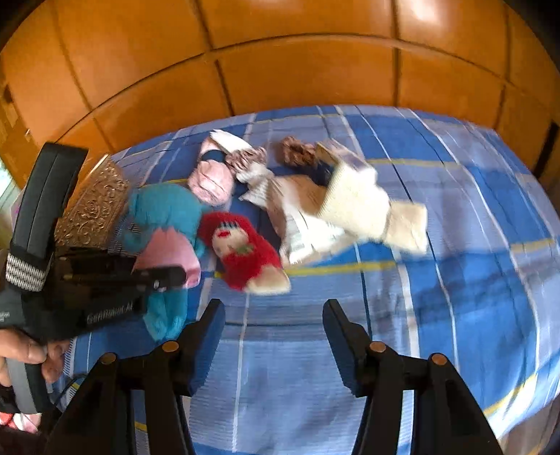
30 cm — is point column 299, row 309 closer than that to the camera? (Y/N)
Y
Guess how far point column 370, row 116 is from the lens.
36.2 cm
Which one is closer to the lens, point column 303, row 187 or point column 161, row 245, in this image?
point column 161, row 245
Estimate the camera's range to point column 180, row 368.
6.1 cm
